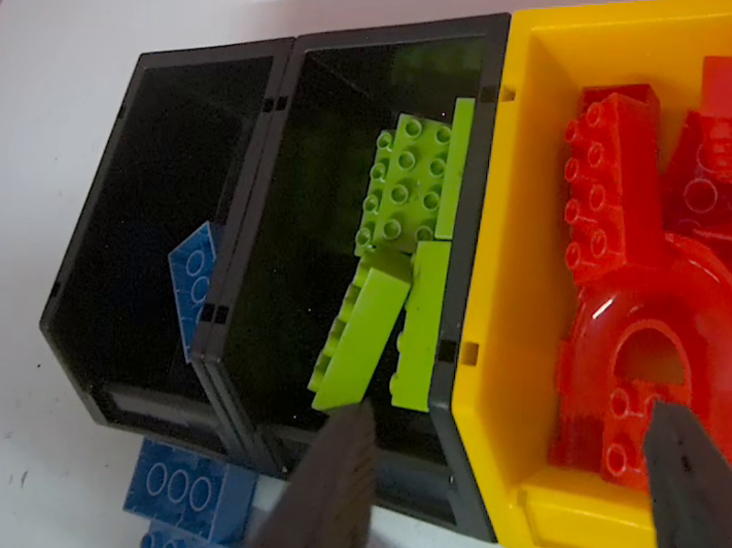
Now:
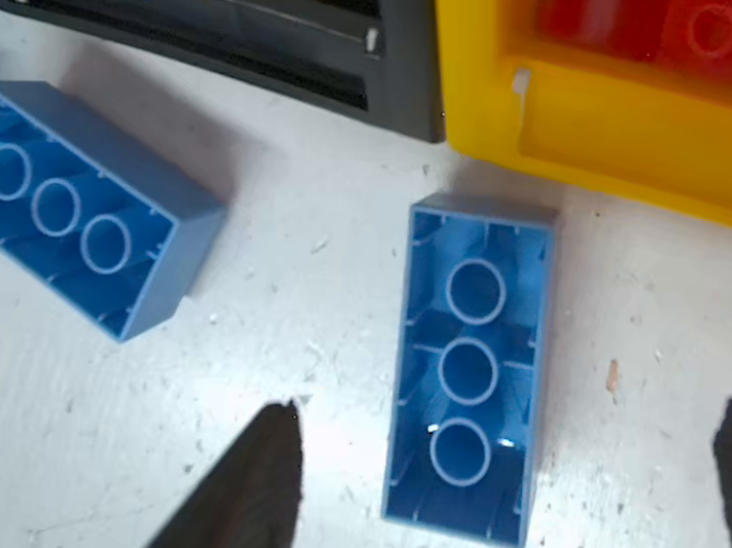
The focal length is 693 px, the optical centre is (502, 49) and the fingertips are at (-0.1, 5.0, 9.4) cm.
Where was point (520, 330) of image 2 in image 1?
out of view
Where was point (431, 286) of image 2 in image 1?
out of view
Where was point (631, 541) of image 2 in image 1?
out of view
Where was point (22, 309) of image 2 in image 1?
out of view
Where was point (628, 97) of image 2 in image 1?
[575, 505]
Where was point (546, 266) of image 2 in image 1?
out of view
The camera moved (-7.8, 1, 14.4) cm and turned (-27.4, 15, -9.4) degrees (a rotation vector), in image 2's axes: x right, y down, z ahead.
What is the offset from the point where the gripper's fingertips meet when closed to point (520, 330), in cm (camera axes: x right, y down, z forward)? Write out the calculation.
In image 1: out of view, so can't triangulate
Depth ~ 15.8 cm
Right of the camera ~ 0.4 cm
Down from the camera ~ 6.0 cm
From the fingertips = (right, down, depth) - fingertips = (0.4, 6.0, 15.8) - (-0.1, 5.0, 9.4) = (0.5, 1.0, 6.4) cm
Between the fingers? no
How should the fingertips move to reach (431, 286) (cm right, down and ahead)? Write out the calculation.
In image 1: out of view, so can't triangulate
Depth ~ 15.8 cm
Right of the camera ~ -1.6 cm
Down from the camera ~ 5.1 cm
From the fingertips = (right, down, depth) - fingertips = (-1.6, 5.1, 15.8) - (-0.1, 5.0, 9.4) = (-1.5, 0.1, 6.4) cm
Between the fingers? no
